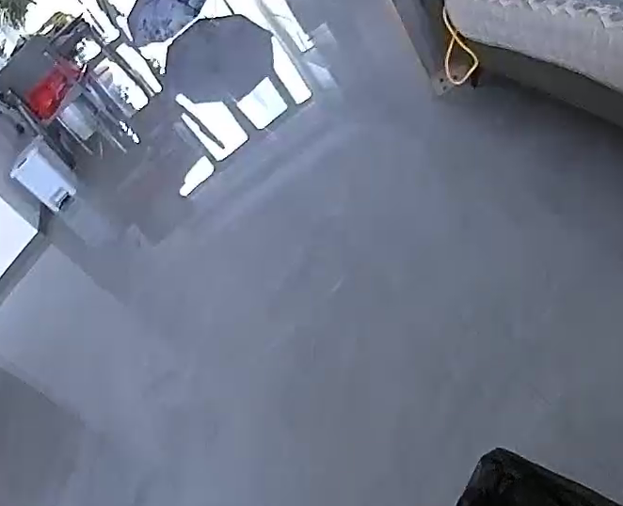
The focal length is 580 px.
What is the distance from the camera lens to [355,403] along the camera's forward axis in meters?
1.131

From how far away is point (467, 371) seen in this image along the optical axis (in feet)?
3.404

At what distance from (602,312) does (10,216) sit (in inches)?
114.20

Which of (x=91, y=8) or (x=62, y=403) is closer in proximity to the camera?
(x=62, y=403)

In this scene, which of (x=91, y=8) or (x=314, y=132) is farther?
(x=91, y=8)

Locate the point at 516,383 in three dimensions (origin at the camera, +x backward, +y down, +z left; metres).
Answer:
(-0.965, 0.229, -0.365)

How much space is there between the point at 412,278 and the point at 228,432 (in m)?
0.544

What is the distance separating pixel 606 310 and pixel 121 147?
115.53 inches

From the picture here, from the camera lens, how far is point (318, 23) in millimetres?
2871

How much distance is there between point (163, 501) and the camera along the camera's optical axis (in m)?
1.261

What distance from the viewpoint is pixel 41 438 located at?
1.779m

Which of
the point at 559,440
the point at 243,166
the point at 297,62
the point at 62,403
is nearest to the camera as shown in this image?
the point at 559,440

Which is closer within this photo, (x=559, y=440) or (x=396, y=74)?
(x=559, y=440)

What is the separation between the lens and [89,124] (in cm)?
352.5

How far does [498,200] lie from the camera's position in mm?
1300

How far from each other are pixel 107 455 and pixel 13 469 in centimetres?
61.7

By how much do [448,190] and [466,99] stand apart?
40.9 centimetres

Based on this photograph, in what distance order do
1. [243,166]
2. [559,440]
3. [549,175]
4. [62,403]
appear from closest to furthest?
[559,440] < [549,175] < [62,403] < [243,166]

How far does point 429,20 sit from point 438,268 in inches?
29.35

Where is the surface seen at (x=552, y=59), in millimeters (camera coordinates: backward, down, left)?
(-1086, -428, -459)

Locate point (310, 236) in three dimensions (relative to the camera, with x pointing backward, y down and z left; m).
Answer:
(-1.594, -0.045, 0.005)

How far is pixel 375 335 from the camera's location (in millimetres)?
1221

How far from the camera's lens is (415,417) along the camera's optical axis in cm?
103.2
